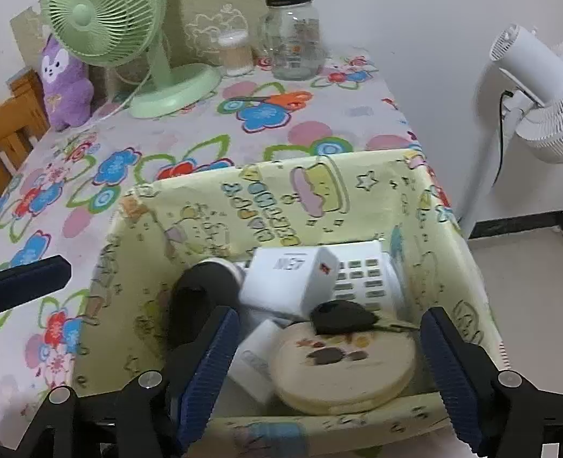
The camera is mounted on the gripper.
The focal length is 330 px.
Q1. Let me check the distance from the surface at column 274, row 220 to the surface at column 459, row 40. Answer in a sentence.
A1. In the real scene, the surface at column 274, row 220 and the surface at column 459, row 40 are separated by 61.5 cm, point to point.

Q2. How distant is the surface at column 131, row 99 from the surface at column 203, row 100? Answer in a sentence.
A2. The estimated distance from the surface at column 131, row 99 to the surface at column 203, row 100 is 16.3 cm.

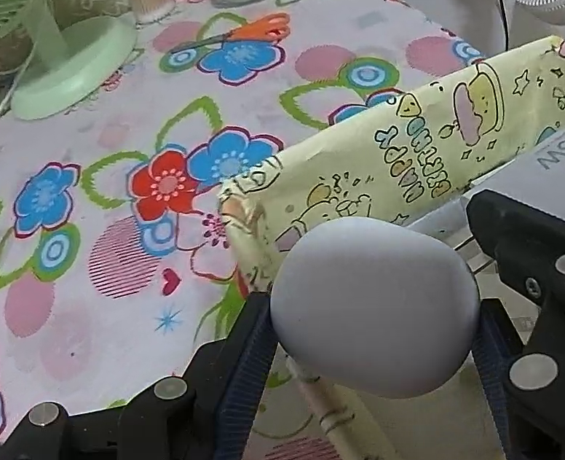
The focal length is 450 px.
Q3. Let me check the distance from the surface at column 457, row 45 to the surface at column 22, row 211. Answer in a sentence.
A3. In the real scene, the surface at column 457, row 45 and the surface at column 22, row 211 are separated by 41.3 cm, point to point.

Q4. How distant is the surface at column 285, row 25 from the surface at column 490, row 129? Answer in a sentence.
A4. The estimated distance from the surface at column 285, row 25 to the surface at column 490, row 129 is 27.4 cm.

